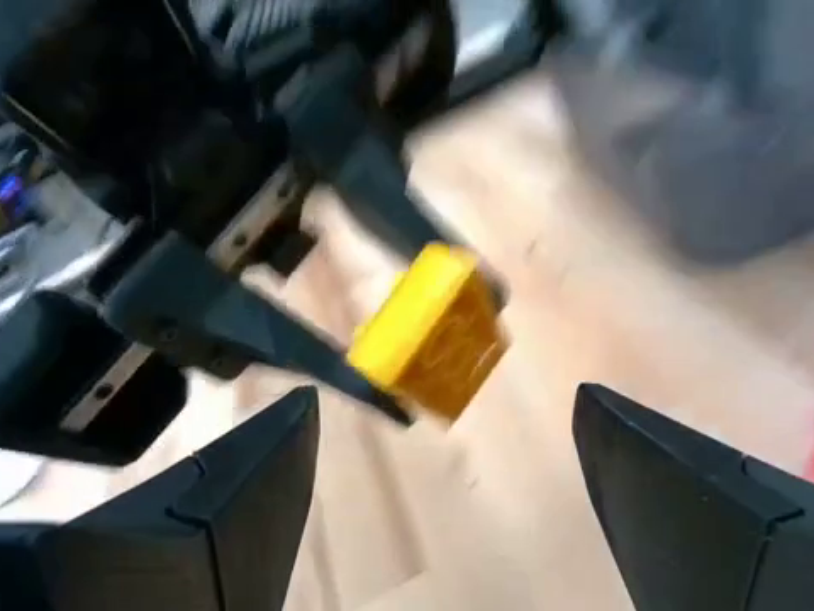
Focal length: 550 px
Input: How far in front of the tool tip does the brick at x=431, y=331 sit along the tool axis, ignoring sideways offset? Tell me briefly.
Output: Roughly 0.8 cm.
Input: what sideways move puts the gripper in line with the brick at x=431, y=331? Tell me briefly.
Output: 0.4 cm left, approximately.
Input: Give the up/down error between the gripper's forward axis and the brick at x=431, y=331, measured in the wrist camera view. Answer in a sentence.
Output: Move 1.3 cm up.
